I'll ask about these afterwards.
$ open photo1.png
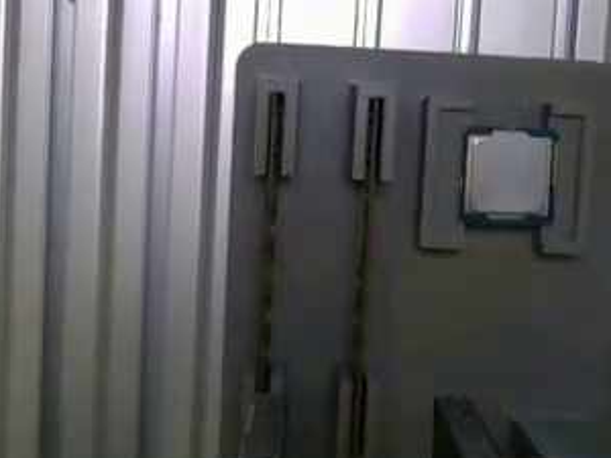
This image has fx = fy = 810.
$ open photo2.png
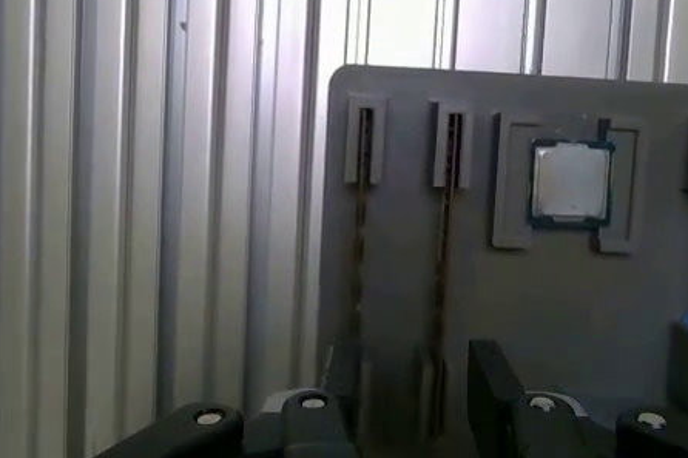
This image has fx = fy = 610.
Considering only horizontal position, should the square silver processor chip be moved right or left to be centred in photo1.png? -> left
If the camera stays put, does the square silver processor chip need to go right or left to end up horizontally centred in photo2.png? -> left
